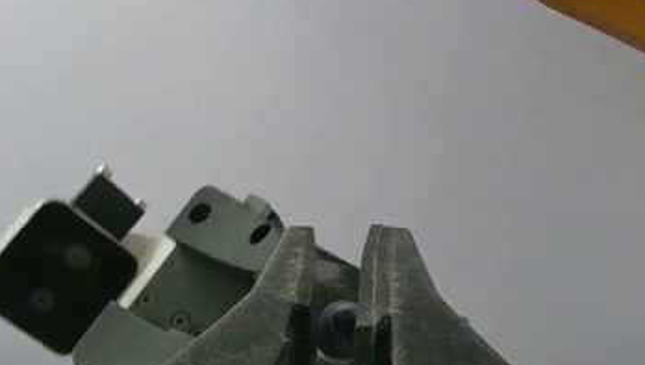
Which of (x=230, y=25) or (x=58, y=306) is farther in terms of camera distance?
(x=230, y=25)

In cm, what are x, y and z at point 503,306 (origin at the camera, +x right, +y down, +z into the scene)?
(15.2, 10.4, 66.8)

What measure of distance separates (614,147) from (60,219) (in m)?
0.462

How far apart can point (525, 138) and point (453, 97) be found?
0.216 ft

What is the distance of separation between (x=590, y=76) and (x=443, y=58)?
114 mm

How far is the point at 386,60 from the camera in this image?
0.635 meters

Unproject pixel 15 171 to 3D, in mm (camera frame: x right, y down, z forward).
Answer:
(-268, -11, 730)

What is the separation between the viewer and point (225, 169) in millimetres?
687

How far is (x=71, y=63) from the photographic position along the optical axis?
69.2cm

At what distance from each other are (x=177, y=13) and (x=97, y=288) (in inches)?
16.46

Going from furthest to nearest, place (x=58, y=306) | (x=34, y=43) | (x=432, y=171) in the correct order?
(x=34, y=43)
(x=432, y=171)
(x=58, y=306)

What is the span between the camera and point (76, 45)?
0.686 m

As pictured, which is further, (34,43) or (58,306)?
(34,43)

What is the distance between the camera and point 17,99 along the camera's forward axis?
71.1 cm

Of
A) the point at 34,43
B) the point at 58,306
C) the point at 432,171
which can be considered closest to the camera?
the point at 58,306

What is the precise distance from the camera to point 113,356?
0.243 metres

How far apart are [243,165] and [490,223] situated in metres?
0.210

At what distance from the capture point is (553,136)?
0.622 meters

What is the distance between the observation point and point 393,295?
10.6 cm

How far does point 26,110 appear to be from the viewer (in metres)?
0.712

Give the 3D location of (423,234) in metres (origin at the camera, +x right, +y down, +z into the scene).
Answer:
(0.085, 0.043, 0.666)

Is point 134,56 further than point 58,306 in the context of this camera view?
Yes

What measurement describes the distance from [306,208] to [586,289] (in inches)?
9.49
